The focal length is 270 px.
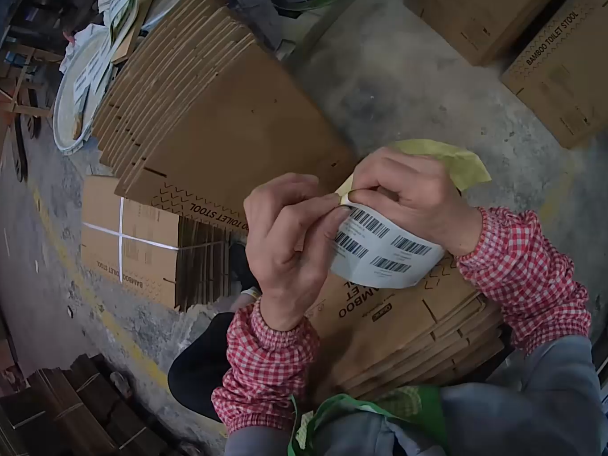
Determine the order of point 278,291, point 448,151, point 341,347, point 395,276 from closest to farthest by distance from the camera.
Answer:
point 278,291, point 395,276, point 448,151, point 341,347

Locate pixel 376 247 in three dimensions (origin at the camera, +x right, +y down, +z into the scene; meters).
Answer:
(0.065, 0.017, 0.238)

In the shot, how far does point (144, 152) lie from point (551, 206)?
103.1cm

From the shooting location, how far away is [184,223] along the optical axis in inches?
25.17

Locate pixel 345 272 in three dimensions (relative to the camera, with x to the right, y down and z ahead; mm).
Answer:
(40, 44, 262)

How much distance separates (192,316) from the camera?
918mm

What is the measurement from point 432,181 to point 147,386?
59.47 inches

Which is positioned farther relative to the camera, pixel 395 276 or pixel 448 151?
pixel 448 151

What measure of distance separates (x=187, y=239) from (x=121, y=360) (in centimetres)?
103.2

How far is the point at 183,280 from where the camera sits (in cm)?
67.6

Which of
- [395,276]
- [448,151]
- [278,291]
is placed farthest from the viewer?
[448,151]

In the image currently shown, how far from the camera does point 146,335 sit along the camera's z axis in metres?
1.00

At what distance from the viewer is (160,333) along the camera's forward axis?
0.97 meters

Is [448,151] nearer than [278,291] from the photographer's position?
No

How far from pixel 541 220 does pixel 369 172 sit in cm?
77.5

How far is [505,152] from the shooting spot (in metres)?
0.62

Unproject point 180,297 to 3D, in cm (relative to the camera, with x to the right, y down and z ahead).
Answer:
(-33.8, 18.6, 67.3)

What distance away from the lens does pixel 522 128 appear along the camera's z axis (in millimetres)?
593

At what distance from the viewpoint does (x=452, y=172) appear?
1.210 feet

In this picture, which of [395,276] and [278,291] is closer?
[278,291]

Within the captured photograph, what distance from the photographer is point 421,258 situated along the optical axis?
26.0 centimetres

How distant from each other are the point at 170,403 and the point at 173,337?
439 mm

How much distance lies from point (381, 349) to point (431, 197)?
23.2cm
